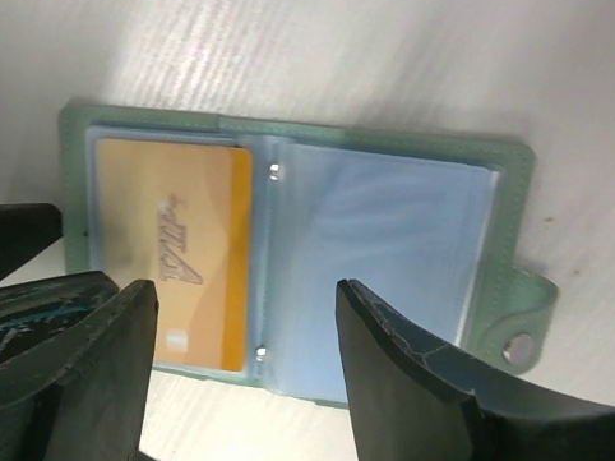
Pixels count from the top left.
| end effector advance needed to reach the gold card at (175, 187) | 55 millimeters |
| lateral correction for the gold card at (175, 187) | left |
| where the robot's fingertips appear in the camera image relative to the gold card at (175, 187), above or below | below |
